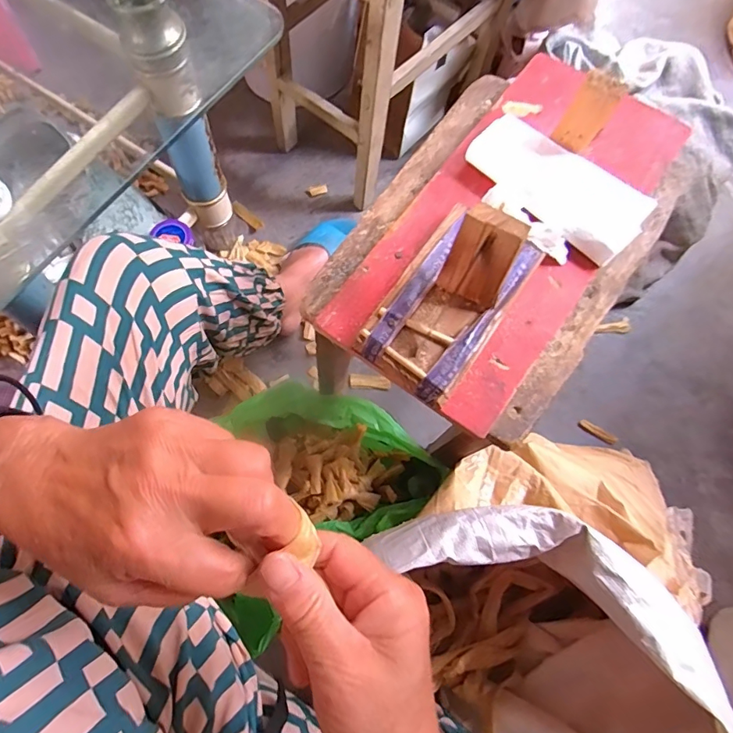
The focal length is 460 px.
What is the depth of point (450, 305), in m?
0.307
